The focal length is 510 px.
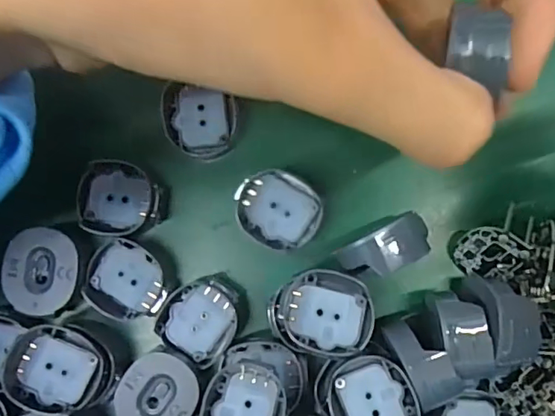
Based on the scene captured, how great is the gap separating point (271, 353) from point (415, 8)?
0.370ft

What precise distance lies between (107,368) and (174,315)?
0.026m

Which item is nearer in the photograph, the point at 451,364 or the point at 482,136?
the point at 482,136

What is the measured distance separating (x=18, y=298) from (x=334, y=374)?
4.10 inches

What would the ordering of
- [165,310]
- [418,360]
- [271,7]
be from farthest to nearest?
[165,310] > [418,360] > [271,7]

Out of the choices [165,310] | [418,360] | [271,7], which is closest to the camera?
[271,7]

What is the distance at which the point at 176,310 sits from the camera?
170mm

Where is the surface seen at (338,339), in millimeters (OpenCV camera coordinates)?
(18, 40, 155)

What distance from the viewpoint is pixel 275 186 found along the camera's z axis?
169mm

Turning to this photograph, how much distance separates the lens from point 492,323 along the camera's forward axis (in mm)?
148

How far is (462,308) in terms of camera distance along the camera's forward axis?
15.1 cm

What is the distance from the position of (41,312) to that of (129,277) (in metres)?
0.029

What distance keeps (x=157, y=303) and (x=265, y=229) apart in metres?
0.043

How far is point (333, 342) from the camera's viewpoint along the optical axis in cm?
15.4

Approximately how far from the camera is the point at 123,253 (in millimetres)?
172

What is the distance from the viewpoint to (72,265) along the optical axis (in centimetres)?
16.5

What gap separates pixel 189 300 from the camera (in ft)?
0.559

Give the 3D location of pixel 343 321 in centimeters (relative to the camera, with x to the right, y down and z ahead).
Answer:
(2.0, 3.5, 15.7)

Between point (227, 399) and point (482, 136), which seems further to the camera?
point (227, 399)

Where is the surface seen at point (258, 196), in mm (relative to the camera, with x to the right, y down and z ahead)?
(-6, -4, 170)

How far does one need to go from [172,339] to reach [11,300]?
0.175ft

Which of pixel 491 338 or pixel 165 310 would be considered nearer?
pixel 491 338

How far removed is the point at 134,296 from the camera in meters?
0.170
